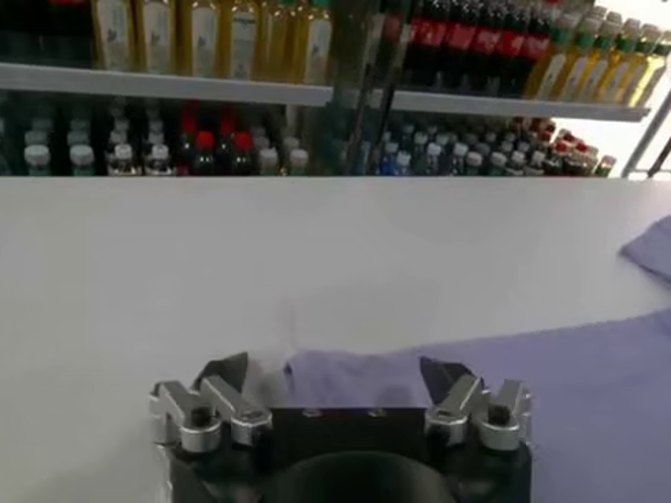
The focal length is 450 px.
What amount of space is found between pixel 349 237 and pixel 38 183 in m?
0.23

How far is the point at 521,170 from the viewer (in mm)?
1223

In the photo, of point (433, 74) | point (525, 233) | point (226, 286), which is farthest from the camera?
point (433, 74)

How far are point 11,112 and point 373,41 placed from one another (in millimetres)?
705

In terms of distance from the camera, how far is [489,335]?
0.28 m

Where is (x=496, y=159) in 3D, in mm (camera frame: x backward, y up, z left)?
(-1198, 238, -416)

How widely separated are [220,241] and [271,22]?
65.3cm

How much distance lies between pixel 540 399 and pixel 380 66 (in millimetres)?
703

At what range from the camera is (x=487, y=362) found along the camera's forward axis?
0.26 m

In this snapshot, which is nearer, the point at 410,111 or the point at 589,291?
the point at 589,291

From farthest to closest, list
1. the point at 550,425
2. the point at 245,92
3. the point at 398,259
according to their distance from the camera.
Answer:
the point at 245,92
the point at 398,259
the point at 550,425

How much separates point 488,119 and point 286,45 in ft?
2.52

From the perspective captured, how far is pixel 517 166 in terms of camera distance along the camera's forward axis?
1218mm

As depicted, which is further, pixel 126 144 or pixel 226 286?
pixel 126 144

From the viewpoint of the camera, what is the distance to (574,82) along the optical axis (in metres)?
1.17

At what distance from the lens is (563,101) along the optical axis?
46.63 inches

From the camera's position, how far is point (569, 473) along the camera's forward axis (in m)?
0.21

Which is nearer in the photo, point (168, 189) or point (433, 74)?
point (168, 189)

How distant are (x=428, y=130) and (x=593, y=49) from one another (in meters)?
0.43

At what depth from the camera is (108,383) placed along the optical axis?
0.20 metres

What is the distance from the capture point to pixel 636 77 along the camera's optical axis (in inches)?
48.46

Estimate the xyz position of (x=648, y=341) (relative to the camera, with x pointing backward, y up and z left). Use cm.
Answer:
(-31.2, -6.0, -20.9)

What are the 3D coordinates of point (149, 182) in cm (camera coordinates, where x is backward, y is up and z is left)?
(-34.4, 5.4, 14.5)
